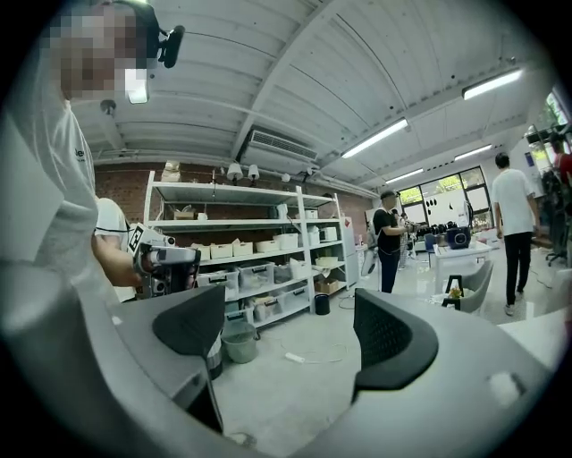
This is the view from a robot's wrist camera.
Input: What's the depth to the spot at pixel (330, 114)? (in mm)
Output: Around 1654 mm.
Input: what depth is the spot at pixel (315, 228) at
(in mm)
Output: Around 2292 mm.
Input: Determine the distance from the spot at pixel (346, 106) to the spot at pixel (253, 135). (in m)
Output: Around 1.415 m.
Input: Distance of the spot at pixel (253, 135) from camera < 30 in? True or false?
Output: False.
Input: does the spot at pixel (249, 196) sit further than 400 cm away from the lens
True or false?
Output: False.
